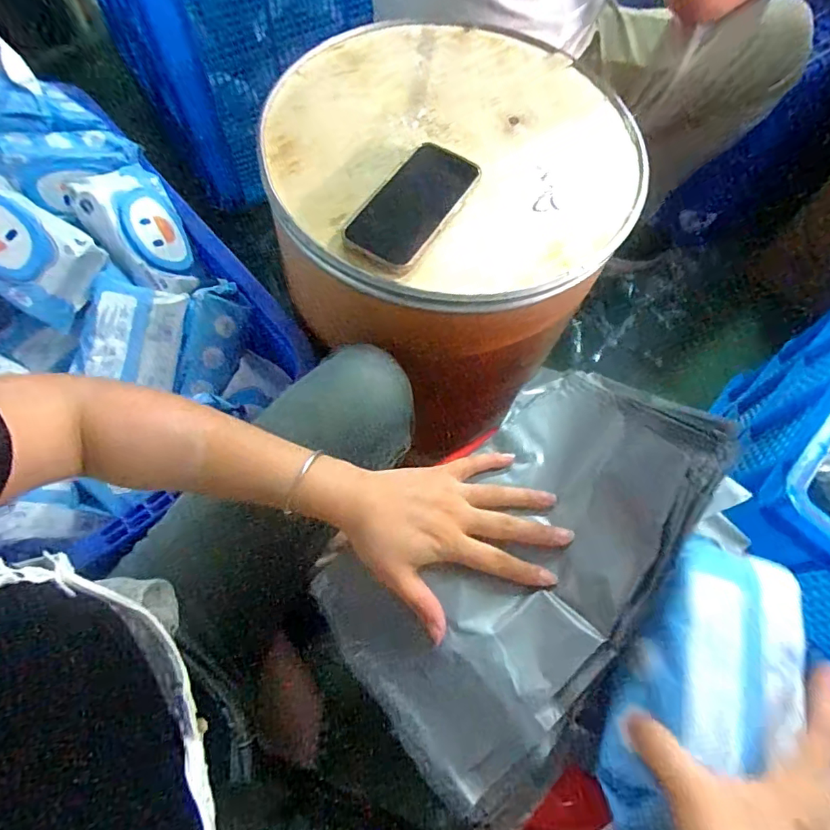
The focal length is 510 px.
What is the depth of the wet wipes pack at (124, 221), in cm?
66.5
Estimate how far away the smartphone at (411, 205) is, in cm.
49.2
